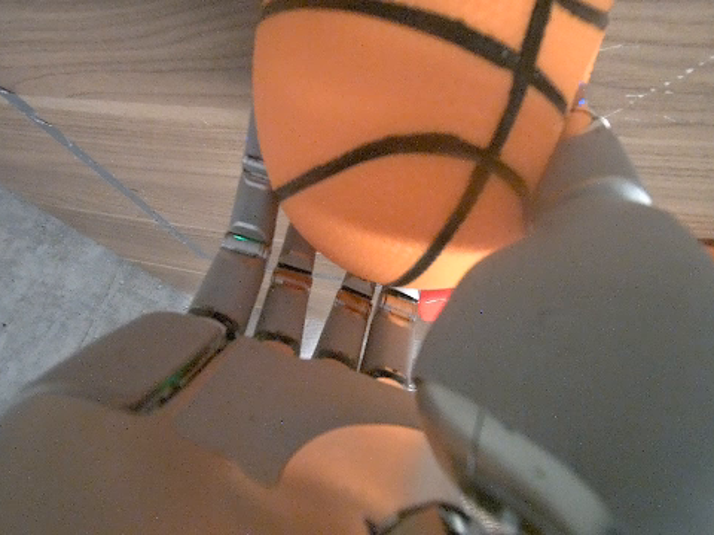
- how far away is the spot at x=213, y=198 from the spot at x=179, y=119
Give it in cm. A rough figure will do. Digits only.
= 10
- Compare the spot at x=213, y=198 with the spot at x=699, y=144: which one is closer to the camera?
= spot at x=699, y=144
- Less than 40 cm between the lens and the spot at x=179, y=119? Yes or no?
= yes
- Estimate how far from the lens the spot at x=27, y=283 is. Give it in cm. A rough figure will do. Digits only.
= 47
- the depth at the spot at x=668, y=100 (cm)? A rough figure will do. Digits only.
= 15
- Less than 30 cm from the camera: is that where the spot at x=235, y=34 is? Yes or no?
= yes
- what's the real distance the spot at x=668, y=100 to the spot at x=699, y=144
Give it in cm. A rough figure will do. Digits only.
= 4
